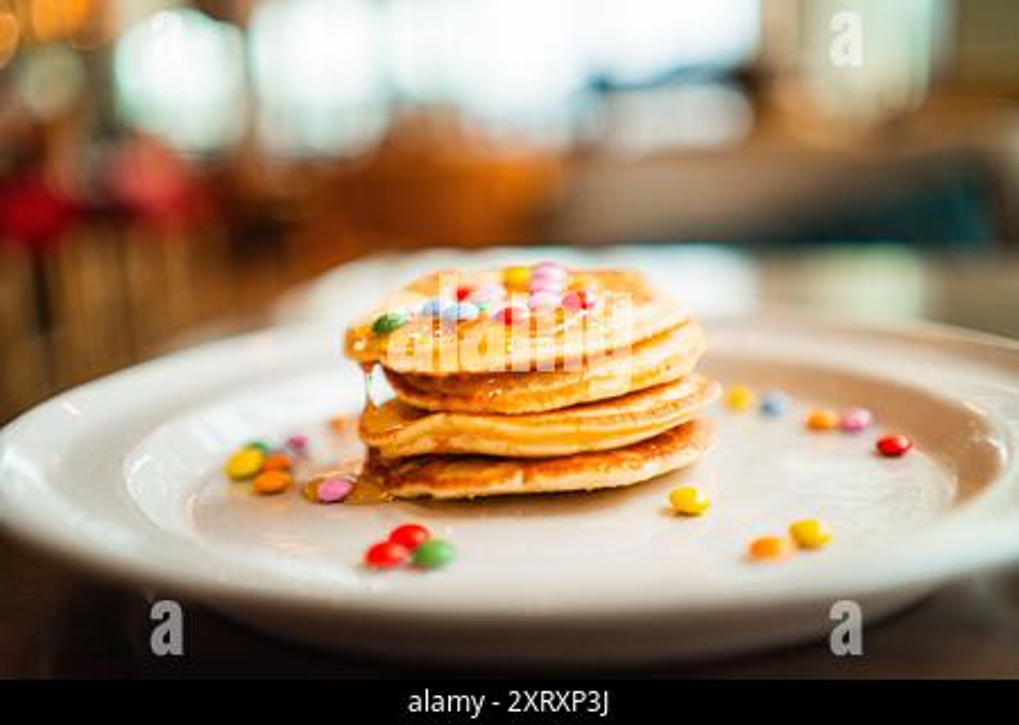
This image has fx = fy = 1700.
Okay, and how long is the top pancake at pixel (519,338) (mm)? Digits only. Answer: 103
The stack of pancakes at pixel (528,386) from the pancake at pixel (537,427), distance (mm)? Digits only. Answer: 13
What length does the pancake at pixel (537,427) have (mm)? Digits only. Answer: 108
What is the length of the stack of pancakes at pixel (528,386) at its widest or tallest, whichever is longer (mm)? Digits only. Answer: 106
